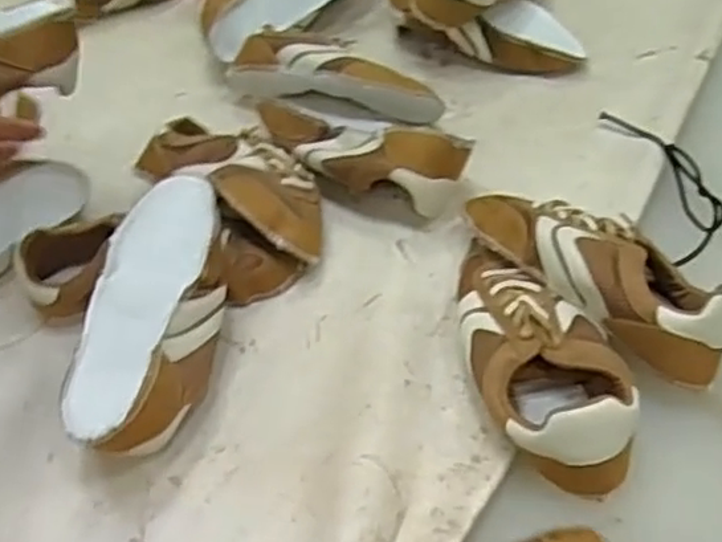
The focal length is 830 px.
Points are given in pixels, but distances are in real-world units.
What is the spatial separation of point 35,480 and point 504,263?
15.88 inches

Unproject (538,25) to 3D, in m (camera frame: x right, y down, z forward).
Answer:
(0.198, -0.274, 0.916)

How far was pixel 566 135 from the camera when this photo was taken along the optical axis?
82.1cm

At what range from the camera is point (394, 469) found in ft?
1.977

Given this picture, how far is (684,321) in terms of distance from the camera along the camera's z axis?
0.577 meters

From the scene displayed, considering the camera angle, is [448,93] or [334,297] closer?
[334,297]

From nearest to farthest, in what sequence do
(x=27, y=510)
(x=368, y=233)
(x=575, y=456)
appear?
1. (x=575, y=456)
2. (x=27, y=510)
3. (x=368, y=233)

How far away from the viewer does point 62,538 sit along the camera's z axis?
0.598 metres

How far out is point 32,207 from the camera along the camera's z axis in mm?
788

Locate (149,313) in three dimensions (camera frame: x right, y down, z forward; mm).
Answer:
(-165, 33, 643)

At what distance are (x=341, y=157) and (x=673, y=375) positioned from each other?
0.347 m

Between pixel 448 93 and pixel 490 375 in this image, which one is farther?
pixel 448 93

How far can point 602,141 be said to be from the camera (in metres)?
0.807

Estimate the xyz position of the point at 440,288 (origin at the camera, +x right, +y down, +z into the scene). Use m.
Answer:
(0.069, 0.015, 0.722)

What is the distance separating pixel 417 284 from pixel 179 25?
0.537 m

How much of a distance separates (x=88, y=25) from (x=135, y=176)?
1.190ft

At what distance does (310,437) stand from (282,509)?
0.194ft

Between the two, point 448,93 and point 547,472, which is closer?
point 547,472

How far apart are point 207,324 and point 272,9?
1.445 feet

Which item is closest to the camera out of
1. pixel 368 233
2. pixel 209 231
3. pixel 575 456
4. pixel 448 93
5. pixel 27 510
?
pixel 575 456

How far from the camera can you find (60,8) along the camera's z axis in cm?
70.3

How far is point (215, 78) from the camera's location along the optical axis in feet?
3.190

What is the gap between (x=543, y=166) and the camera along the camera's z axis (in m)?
0.796
